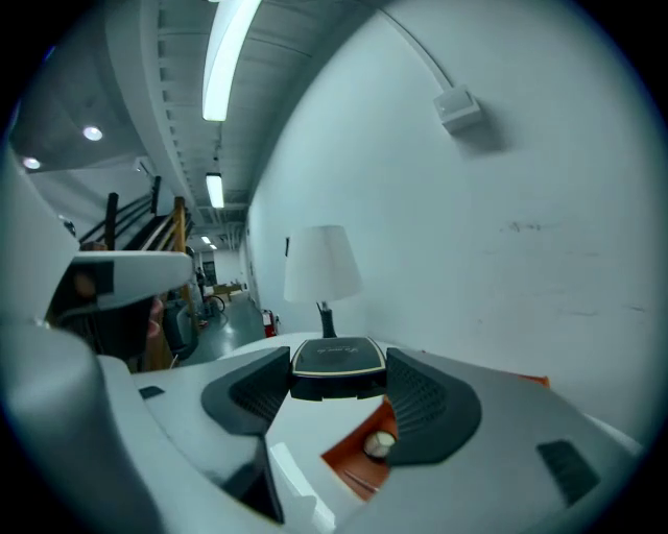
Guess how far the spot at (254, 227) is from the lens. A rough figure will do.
240cm
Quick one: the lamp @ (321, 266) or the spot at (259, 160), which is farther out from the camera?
the spot at (259, 160)
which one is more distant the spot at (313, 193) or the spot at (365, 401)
the spot at (313, 193)
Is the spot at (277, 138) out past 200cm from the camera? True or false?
false
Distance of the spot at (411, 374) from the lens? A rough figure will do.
6cm
